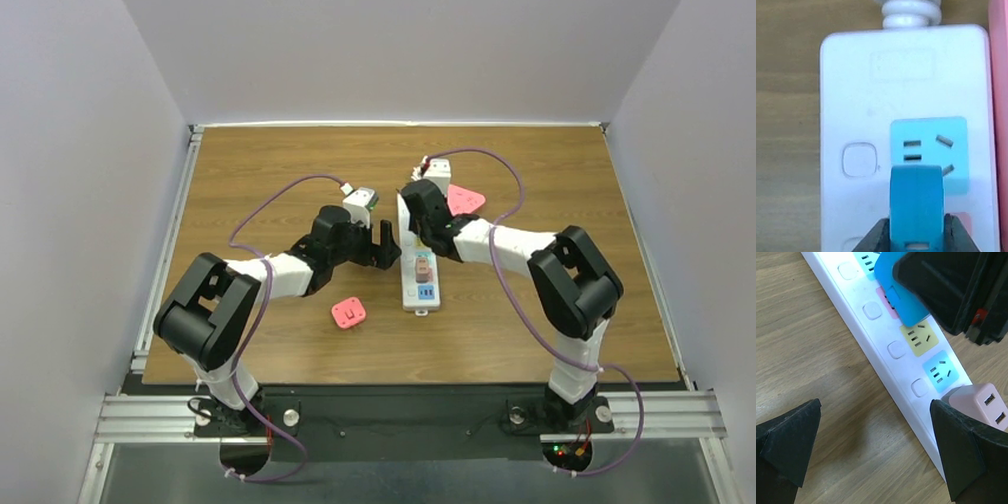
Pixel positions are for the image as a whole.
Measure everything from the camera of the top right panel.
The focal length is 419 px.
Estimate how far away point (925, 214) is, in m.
0.129
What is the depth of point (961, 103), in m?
0.182
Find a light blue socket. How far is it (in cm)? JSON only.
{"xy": [929, 142], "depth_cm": 18.0}
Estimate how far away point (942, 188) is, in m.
0.133
